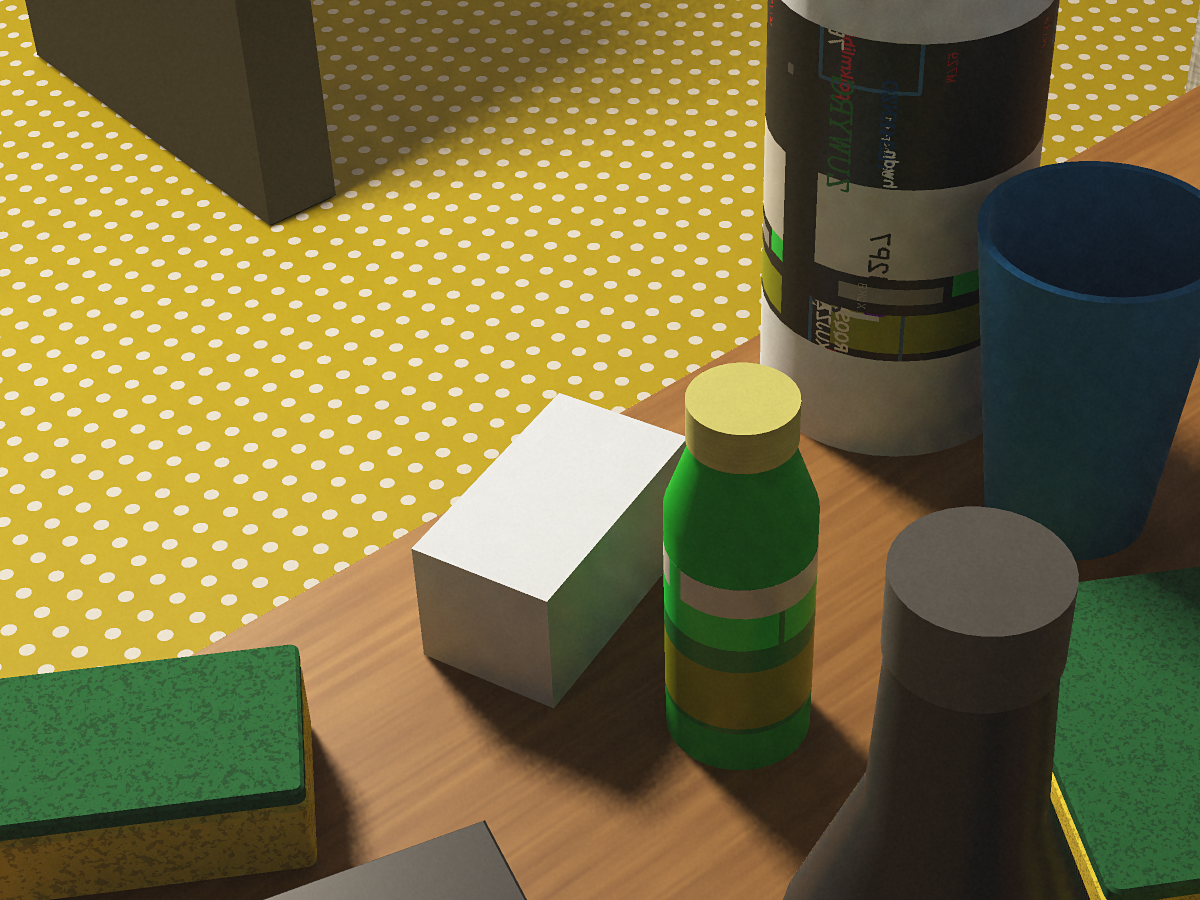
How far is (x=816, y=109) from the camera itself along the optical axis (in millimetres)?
645

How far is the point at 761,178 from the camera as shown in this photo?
2047 mm

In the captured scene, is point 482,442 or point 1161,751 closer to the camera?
point 1161,751

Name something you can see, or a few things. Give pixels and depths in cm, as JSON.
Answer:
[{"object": "bottle", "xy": [740, 572], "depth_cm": 56.3}, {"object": "cup", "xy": [1086, 356], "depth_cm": 61.3}]

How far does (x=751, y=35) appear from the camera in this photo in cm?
225.9

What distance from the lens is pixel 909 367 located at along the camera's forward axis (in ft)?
2.27

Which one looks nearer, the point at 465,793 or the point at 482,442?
the point at 465,793

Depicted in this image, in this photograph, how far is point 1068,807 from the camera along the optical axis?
573 millimetres

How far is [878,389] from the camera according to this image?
699 mm

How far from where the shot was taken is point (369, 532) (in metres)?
1.68

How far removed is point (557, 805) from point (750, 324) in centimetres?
129.0

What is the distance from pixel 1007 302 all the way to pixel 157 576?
1131 mm

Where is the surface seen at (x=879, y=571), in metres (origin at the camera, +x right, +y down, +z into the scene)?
(0.088, 0.038, 0.674)

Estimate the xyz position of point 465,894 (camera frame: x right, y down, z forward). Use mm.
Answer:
(-33, 110, 529)

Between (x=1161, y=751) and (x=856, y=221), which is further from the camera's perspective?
(x=856, y=221)

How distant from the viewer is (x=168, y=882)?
1.915 feet

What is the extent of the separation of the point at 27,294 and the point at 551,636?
1.43 m

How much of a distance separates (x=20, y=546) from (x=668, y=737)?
1154 mm
